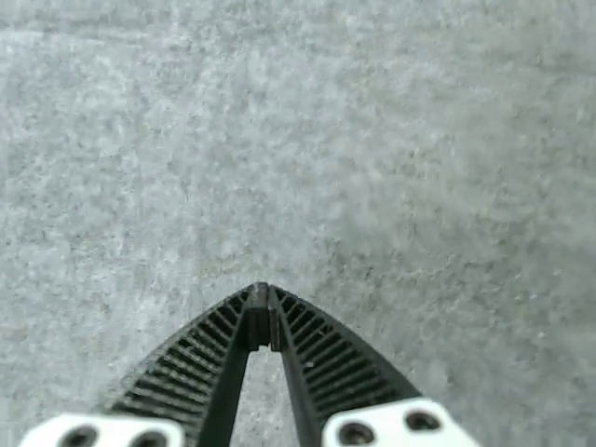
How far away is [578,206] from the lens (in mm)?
156

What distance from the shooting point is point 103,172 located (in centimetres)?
17.5

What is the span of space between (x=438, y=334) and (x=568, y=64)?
0.115 m

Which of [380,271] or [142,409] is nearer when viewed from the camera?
[142,409]

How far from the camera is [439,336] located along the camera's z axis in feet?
0.513

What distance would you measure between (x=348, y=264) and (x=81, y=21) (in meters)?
0.155

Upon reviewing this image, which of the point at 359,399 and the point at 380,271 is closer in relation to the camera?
the point at 359,399

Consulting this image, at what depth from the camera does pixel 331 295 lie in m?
0.161

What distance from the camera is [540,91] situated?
16.2cm

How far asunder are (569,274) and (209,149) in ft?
0.474

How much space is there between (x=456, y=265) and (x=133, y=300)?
0.414 feet

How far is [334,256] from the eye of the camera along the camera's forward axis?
16.2 centimetres

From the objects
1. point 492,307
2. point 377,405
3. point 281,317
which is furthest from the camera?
point 492,307

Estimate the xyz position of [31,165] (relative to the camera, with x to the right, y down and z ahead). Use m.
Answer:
(-0.112, -0.025, 0.179)

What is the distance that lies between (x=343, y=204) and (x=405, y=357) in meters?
0.062

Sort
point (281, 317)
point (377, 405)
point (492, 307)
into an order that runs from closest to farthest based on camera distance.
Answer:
point (377, 405)
point (281, 317)
point (492, 307)

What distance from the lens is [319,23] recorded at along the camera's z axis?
0.172 m

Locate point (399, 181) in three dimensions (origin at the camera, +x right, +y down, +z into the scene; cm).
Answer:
(4.0, -1.7, 16.3)

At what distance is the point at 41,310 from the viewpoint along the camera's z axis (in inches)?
6.78

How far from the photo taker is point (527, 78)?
0.162m

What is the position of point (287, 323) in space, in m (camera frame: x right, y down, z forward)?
(-0.002, 0.025, 0.104)

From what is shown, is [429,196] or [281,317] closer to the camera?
[281,317]

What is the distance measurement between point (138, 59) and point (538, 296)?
184 millimetres
